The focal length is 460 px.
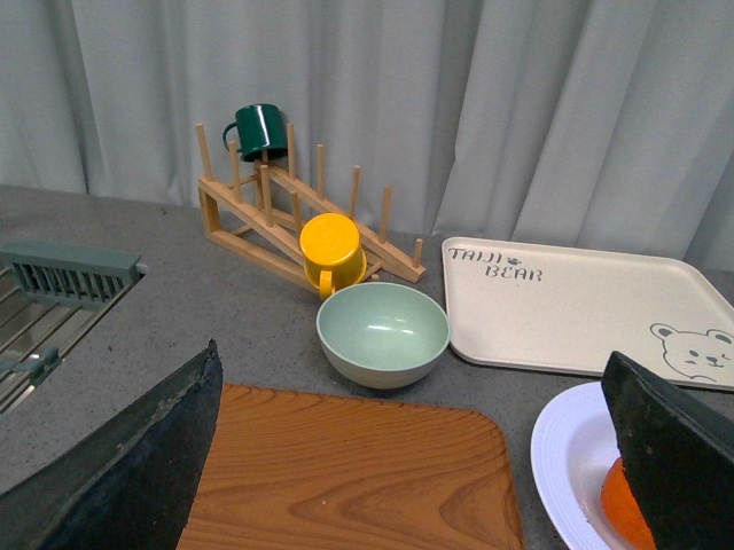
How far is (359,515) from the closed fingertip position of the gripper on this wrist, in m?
0.295

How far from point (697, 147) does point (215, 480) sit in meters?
0.719

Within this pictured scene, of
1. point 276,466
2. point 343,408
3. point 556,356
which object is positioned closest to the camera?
point 276,466

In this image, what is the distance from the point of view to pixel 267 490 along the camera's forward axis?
361 millimetres

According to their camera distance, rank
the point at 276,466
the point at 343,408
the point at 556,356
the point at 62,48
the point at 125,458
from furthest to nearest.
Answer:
1. the point at 62,48
2. the point at 556,356
3. the point at 343,408
4. the point at 276,466
5. the point at 125,458

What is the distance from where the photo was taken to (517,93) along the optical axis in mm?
623

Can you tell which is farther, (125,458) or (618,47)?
(618,47)

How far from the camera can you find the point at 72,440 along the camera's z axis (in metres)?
0.399

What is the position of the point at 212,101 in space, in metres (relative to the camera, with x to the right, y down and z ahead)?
(-0.234, -0.275, 0.692)

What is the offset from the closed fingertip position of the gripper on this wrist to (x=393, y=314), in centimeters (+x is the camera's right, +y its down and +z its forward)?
(2.1, 1.9, 42.6)

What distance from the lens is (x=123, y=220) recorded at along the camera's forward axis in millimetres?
749

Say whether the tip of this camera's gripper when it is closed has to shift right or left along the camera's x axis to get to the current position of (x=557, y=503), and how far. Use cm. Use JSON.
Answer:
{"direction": "right", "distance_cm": 13.5}

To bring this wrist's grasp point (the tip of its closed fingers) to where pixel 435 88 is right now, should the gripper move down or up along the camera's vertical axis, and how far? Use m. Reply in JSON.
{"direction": "up", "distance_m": 0.284}

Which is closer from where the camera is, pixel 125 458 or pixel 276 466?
pixel 125 458

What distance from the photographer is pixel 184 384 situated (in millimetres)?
83

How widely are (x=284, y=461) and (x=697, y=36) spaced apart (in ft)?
2.229

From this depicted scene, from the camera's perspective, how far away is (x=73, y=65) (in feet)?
2.325

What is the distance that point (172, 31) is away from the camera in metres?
0.654

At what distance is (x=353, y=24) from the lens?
60.3 centimetres

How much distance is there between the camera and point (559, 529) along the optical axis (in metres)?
0.326

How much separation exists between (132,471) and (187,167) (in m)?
0.788

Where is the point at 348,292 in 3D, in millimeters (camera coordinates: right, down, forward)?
(-21, 12, 512)

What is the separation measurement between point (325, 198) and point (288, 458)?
0.422 m

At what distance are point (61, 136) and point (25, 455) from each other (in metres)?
0.588

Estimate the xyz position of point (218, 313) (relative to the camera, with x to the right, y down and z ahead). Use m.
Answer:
(-0.182, 0.038, 0.560)

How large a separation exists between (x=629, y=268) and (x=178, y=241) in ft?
2.313
